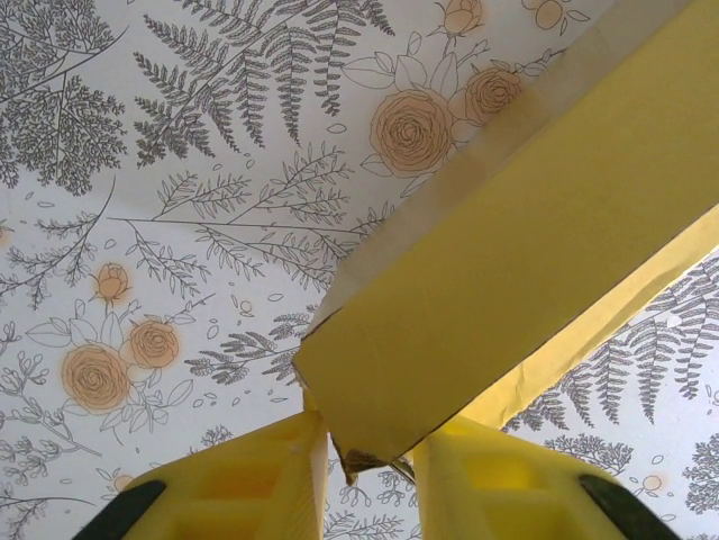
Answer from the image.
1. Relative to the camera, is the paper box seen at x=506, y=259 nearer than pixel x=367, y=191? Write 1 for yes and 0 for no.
1
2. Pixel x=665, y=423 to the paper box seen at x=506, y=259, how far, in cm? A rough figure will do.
approx 22 cm
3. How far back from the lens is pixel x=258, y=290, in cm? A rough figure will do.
23 cm or so.
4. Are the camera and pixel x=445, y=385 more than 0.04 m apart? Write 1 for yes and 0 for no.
1
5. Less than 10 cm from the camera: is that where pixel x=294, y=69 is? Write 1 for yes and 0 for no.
0
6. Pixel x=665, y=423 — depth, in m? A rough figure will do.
Estimated at 0.23 m.
